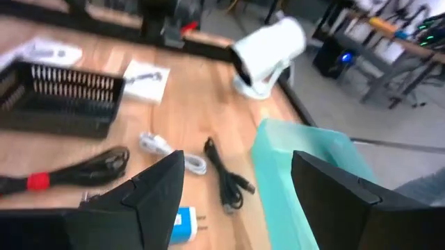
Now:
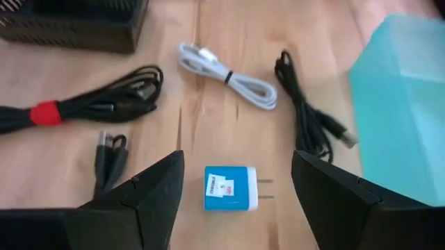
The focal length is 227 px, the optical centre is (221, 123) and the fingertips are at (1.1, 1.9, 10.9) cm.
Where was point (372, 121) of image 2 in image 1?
[264, 178]
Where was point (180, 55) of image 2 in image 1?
[140, 140]
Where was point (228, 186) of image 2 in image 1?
[177, 218]
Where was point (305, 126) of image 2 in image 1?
[225, 184]
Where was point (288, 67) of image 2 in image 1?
[212, 148]
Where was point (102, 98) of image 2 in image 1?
[84, 168]
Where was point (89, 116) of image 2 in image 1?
[73, 181]
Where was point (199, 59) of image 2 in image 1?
[154, 142]
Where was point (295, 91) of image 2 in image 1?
[218, 162]
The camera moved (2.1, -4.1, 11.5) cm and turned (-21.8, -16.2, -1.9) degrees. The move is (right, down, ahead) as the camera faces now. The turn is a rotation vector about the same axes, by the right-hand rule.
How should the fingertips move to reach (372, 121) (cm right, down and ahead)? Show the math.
Match in image 1: (264, 178)
Lens distortion: small
With the camera's turn undone = (264, 178) rotated by (21.8, 16.2, 1.9) degrees = (335, 94)
Disparity in x = 335 - 372 = -37 px
Pixels from centre = 335 - 221 = 114 px
Depth = (focal length * move right - pixels from centre * move ahead) / disparity = (227 * 2.1 - 114 * 11.5) / (-37) = (476.7 - 1311) / (-37) = -834.3 / (-37) = 22.5 cm
Right of the camera: about 15.2 cm
Down from the camera: about -0.2 cm
From the fingertips = (right, down, depth) - fingertips = (15.2, -0.2, 22.5) - (1.1, 1.9, 10.9) = (14.1, -2.1, 11.6) cm
Between the fingers? no
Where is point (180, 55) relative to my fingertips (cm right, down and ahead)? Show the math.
Match in image 1: (140, 140)
Lens distortion: small
With the camera's turn undone = (140, 140) rotated by (21.8, 16.2, 1.9) degrees = (207, 51)
Disparity in x = 207 - 180 = 27 px
Pixels from centre = 207 - 221 = -14 px
Depth = (focal length * move right - pixels from centre * move ahead) / disparity = (227 * 2.1 - (-14) * 11.5) / 27 = (476.7 - (-161)) / 27 = 637.7 / 27 = 23.6 cm
Right of the camera = (x - centre x) * depth / focal length = (180 - 221) * 23.6 / 227 = -4.3 cm
Down from the camera = (y - centre y) * depth / focal length = (55 - 123) * 23.6 / 227 = -7.1 cm
From the fingertips = (right, down, depth) - fingertips = (-4.3, -7.1, 23.6) - (1.1, 1.9, 10.9) = (-5.4, -9.0, 12.7) cm
Between the fingers? no
